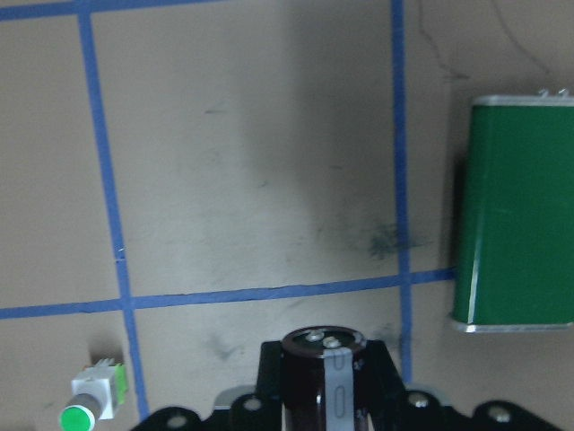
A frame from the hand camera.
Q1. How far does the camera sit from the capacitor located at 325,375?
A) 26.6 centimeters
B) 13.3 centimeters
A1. B

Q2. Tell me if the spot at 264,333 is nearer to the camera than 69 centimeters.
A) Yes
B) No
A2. A

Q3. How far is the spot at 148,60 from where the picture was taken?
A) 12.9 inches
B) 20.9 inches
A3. A

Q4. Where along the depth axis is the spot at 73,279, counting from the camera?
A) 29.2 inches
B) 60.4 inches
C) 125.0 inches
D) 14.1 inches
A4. D

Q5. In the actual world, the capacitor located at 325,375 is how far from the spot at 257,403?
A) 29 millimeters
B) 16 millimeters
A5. A

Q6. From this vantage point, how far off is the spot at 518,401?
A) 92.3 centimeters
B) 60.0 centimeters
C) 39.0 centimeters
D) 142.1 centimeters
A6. C

